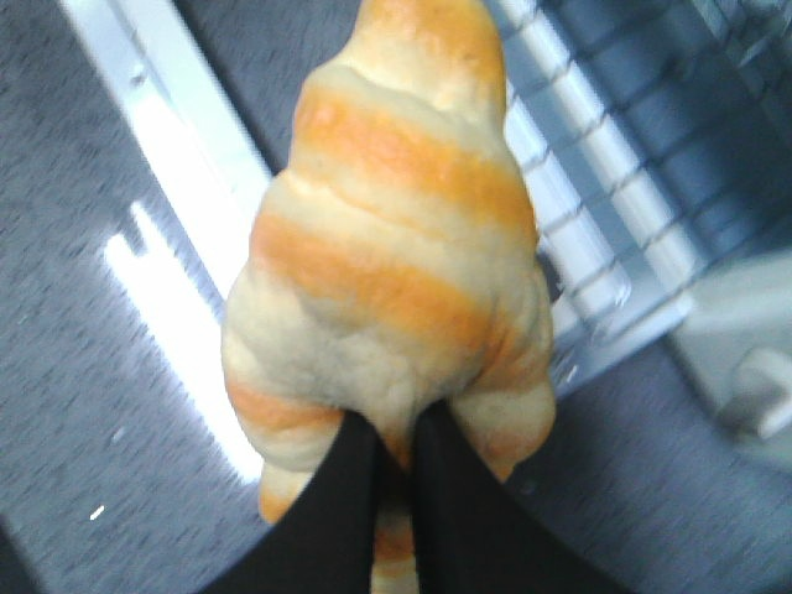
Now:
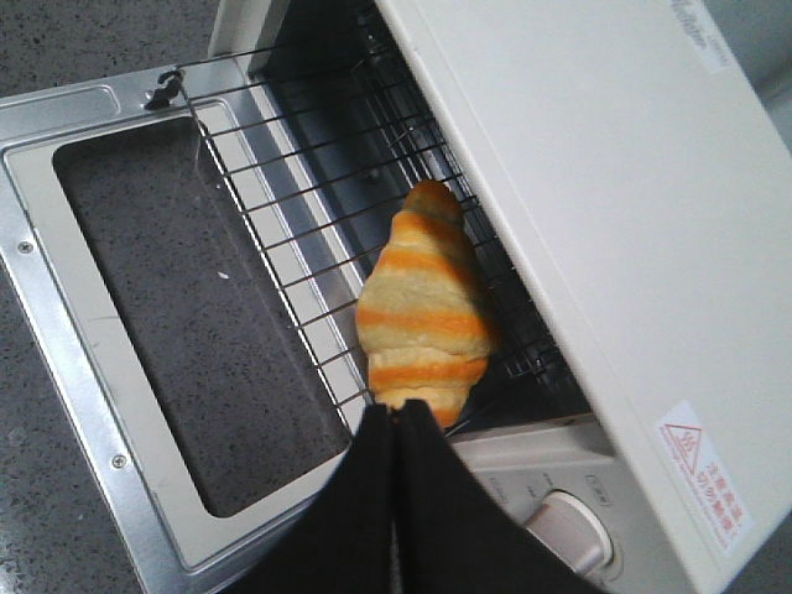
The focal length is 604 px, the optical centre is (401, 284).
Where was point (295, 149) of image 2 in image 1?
out of view
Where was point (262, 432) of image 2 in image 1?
hidden
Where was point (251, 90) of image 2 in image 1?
out of view
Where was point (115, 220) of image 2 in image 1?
[244, 38]
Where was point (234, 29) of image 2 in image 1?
out of view
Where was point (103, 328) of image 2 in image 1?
[238, 164]
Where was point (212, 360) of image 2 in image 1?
hidden
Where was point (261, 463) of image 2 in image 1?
hidden
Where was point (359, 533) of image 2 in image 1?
on the gripper
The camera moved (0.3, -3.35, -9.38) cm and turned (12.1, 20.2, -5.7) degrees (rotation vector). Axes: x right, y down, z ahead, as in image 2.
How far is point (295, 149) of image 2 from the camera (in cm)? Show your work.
Match in image 1: out of view, so can't triangulate
Depth ≈ 40.1 cm
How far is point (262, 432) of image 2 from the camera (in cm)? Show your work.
Match in image 1: hidden, so can't triangulate
Depth ≈ 36.8 cm
